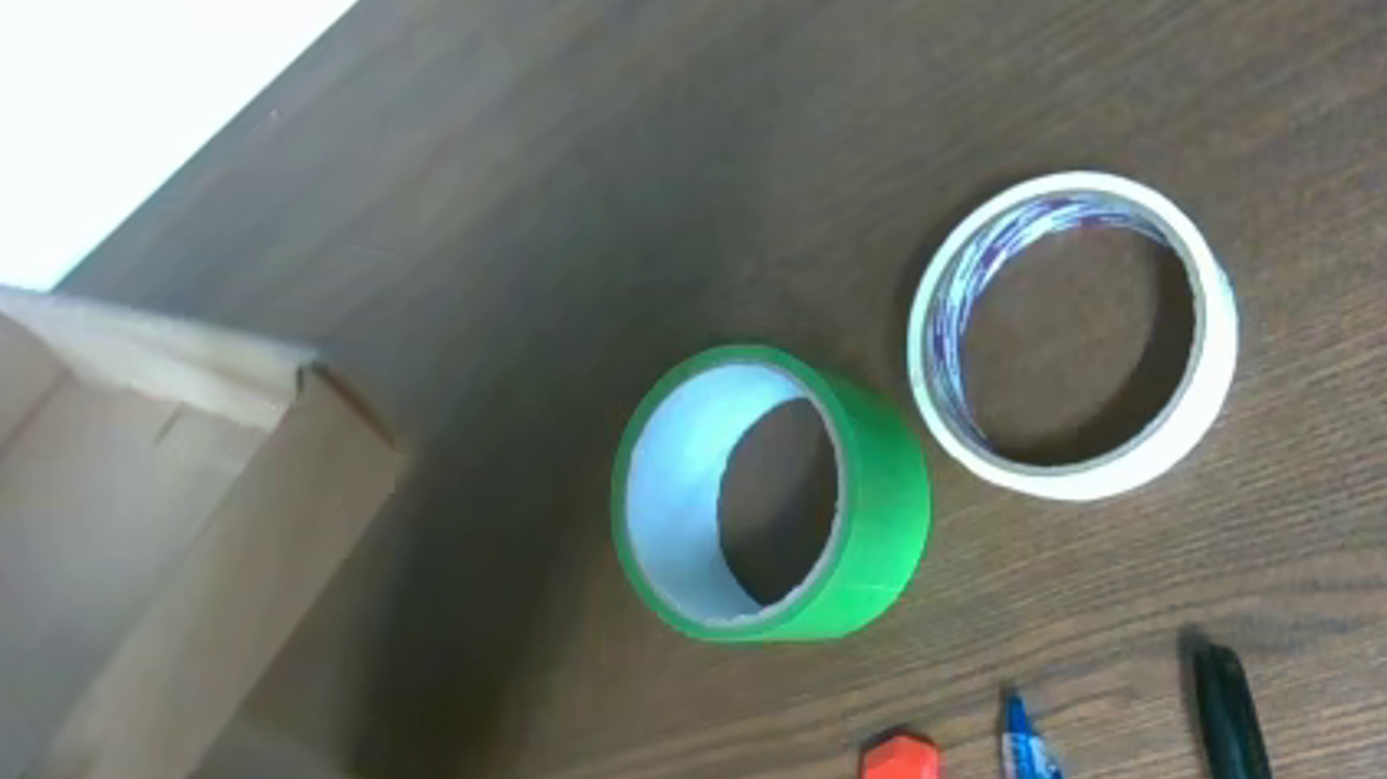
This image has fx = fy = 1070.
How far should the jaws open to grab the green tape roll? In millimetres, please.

99mm

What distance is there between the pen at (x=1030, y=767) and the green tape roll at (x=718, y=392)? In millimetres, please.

150mm

